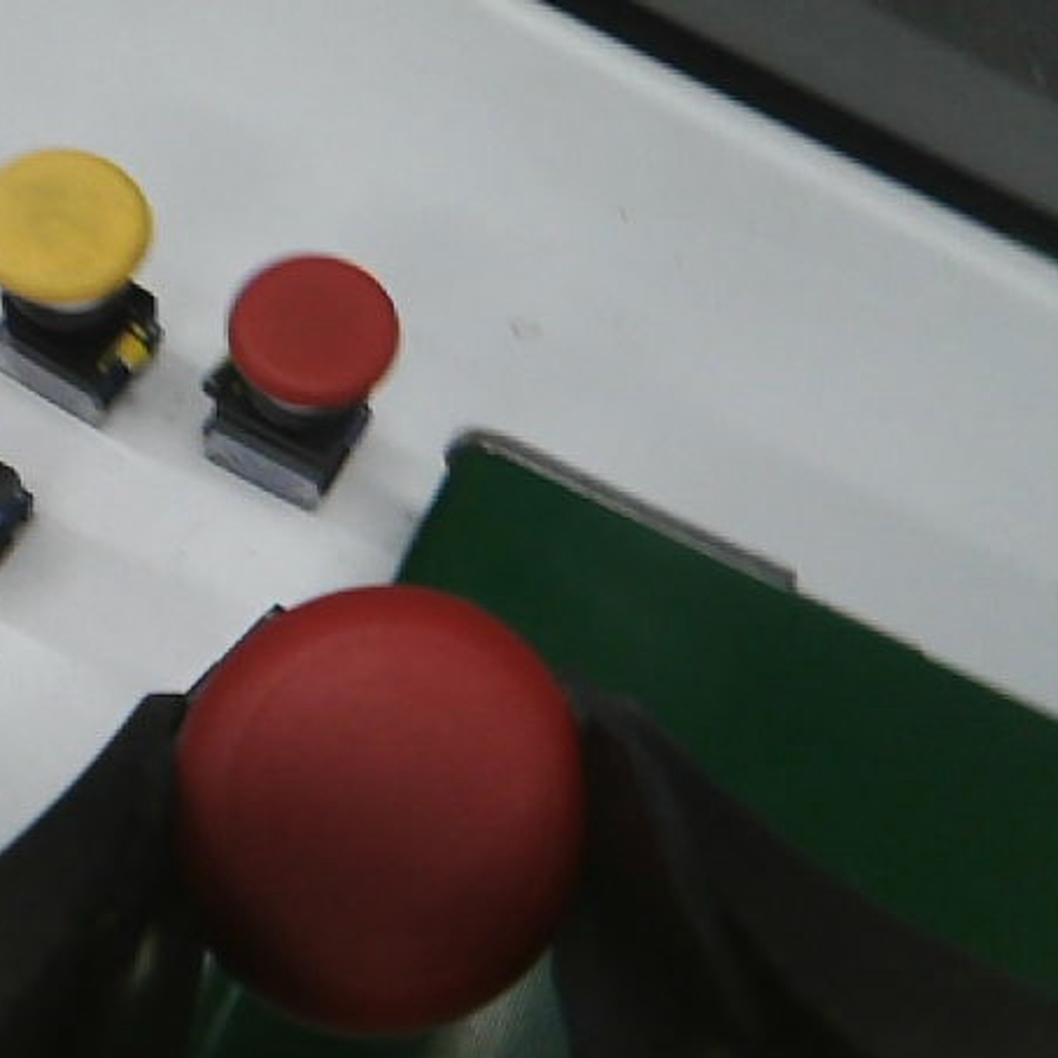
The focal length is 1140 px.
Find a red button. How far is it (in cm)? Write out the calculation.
Position in the image: (383, 767)
Opposite edges: (381, 588), (381, 1031)
Apparent size = 1031 - 588 = 443 px
Actual size ≈ 3.9 cm
Distance = focal length × actual size / apparent size = 1140 × 3.9 / 443 = 10.0 cm
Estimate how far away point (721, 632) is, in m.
0.245
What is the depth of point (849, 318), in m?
0.363
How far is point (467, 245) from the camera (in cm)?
34.6
